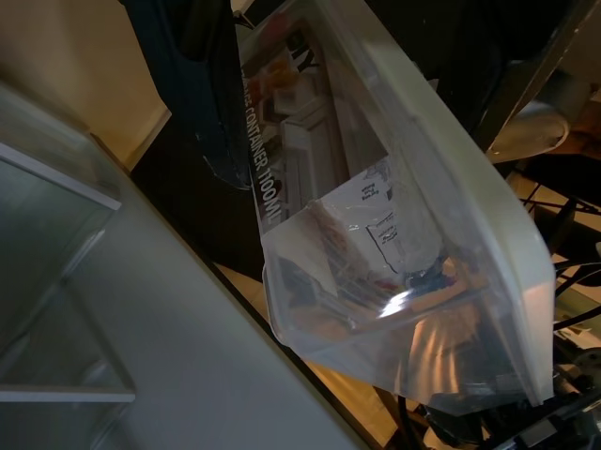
depth of the tilted container seen at (376, 234)
(in centimetres) Round it. Say it as you would aloud.
nine centimetres
I want to know how far the spot at (267, 170) is from the camera. (in centimetres) Round it. Say it as you would aloud.
twelve centimetres
Does the spot at (216, 69) lie beyond 9 centimetres of the camera?
nope
depth of the spot at (452, 127)
(in centimetres) Round it. Say it as you would aloud.
seven centimetres
Compared with the spot at (155, 57), is the spot at (281, 207) closer to the camera?
nope
For this photo, is the spot at (267, 247) or the spot at (473, 162) closer to the camera?
the spot at (473, 162)
